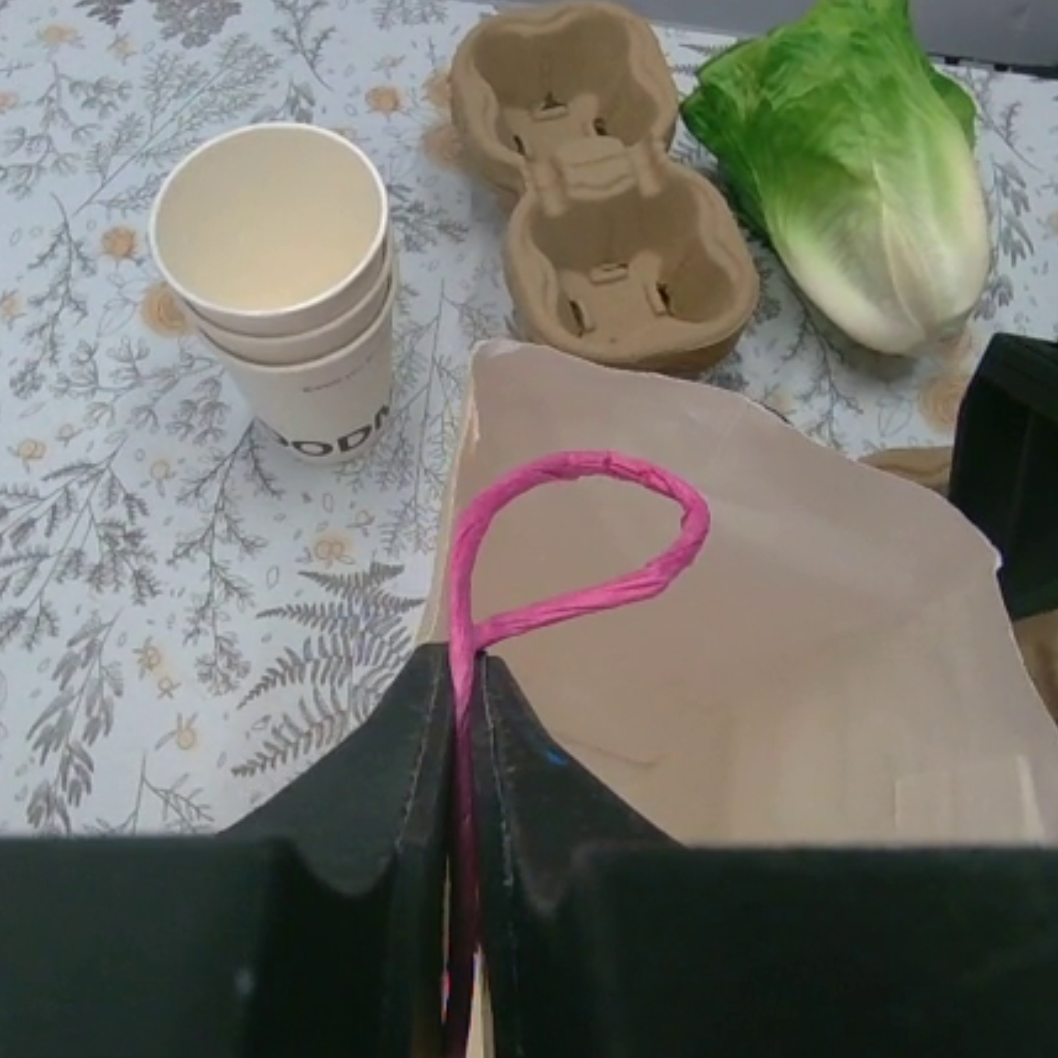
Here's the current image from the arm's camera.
From the image, the width of the white paper cup at x=270, y=220 is estimated at 0.086 m.
